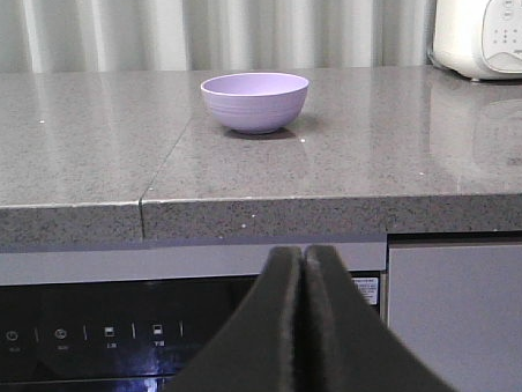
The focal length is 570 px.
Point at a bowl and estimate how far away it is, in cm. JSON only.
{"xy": [250, 102], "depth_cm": 65.2}
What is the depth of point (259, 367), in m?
0.07
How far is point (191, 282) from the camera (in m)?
0.56
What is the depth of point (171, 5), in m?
1.09
